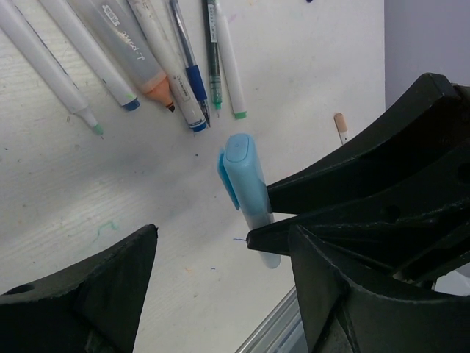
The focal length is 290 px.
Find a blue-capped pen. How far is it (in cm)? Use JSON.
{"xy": [194, 79], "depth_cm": 23.9}
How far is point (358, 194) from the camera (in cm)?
16.6
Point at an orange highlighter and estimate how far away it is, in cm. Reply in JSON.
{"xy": [111, 25], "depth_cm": 18.2}
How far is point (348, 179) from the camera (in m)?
0.161
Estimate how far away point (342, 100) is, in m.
0.443
